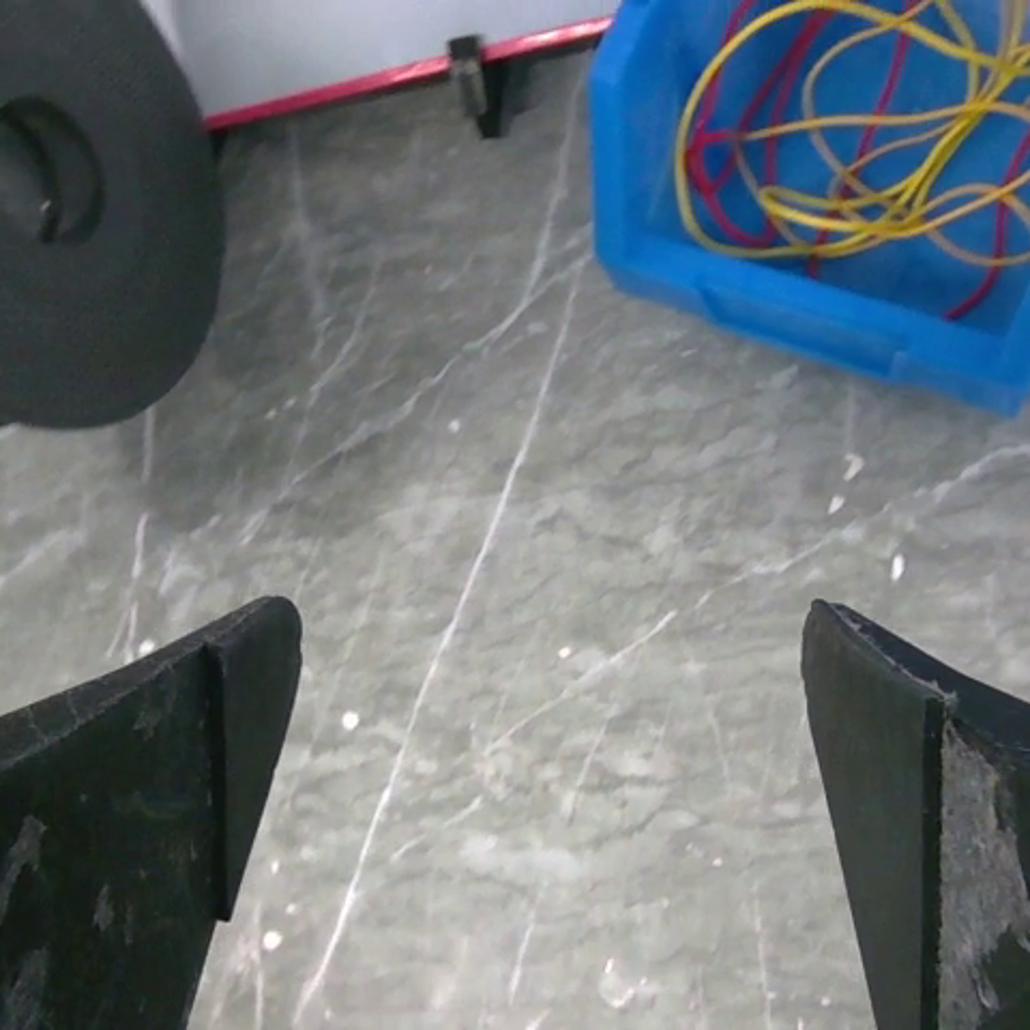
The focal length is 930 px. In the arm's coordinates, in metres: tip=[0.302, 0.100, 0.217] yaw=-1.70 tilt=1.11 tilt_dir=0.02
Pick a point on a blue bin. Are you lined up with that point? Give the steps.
Blue bin: pixel (859, 322)
Where the gripper would land if lowered straight down: (733, 680)
Error right in the image ≈ 0.053 m
Error up in the image ≈ 0.111 m
Image right, in the arm's axes = (cos(yaw), sin(yaw)) = (cos(-1.70), sin(-1.70)) = (-0.129, -0.992)
Image up, in the arm's axes = (-sin(yaw), cos(yaw)) = (0.992, -0.129)
Move = error right * image right + error up * image up = 0.053 * (-0.129, -0.992) + 0.111 * (0.992, -0.129) = (0.103, -0.067) m
New position = tip + move = (0.302, 0.100) + (0.103, -0.067) = (0.405, 0.033) m
Length of the move = sqrt(0.103^2 + (-0.067)^2) = 0.123 m
Lined up (within 0.02 m)? 0.123 >= 0.02, so no
